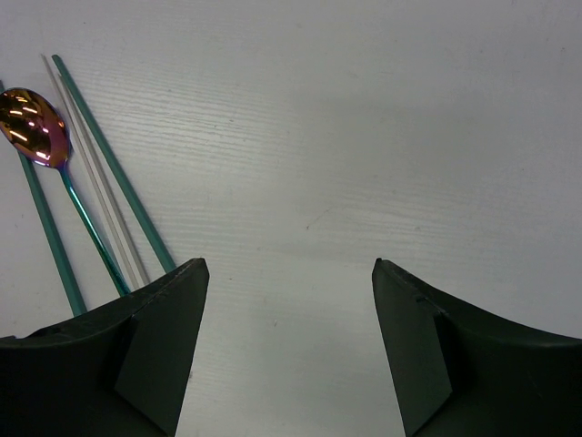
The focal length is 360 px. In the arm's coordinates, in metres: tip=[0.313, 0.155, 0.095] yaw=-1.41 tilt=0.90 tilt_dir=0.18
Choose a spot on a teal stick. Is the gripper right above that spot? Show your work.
Teal stick: pixel (144, 220)
Going straight down, the gripper lands at: (292, 254)
Gap right in the image ~ -0.102 m
Gap up in the image ~ 0.023 m
Image right, in the arm's axes = (cos(yaw), sin(yaw)) = (cos(-1.41), sin(-1.41)) = (0.160, -0.987)
Image up, in the arm's axes = (-sin(yaw), cos(yaw)) = (0.987, 0.160)
Move = gap right * image right + gap up * image up = -0.102 * (0.160, -0.987) + 0.023 * (0.987, 0.160) = (0.006, 0.104) m
New position = tip + move = (0.313, 0.155) + (0.006, 0.104) = (0.319, 0.259) m
Length of the move = sqrt(0.006**2 + 0.104**2) = 0.104 m
Lined up (within 0.02 m)? 0.104 >= 0.02, so no
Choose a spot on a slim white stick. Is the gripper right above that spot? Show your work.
Slim white stick: pixel (132, 266)
Going straight down, the gripper lands at: (292, 254)
Gap right in the image ~ -0.110 m
Gap up in the image ~ -0.009 m
Image right, in the arm's axes = (cos(yaw), sin(yaw)) = (cos(-1.41), sin(-1.41)) = (0.160, -0.987)
Image up, in the arm's axes = (-sin(yaw), cos(yaw)) = (0.987, 0.160)
Move = gap right * image right + gap up * image up = -0.110 * (0.160, -0.987) + (-0.009) * (0.987, 0.160) = (-0.026, 0.107) m
New position = tip + move = (0.313, 0.155) + (-0.026, 0.107) = (0.287, 0.262) m
Length of the move = sqrt((-0.026)**2 + 0.107**2) = 0.110 m
Lined up (within 0.02 m)? 0.110 >= 0.02, so no
